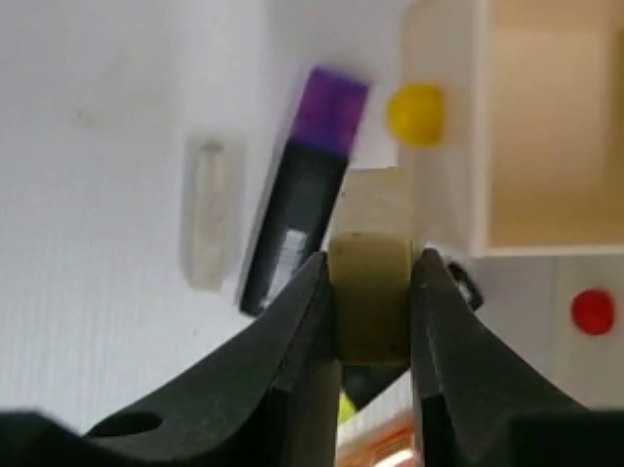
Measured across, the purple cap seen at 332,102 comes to 0.9 inches.
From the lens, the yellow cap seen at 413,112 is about 8.9 inches away.
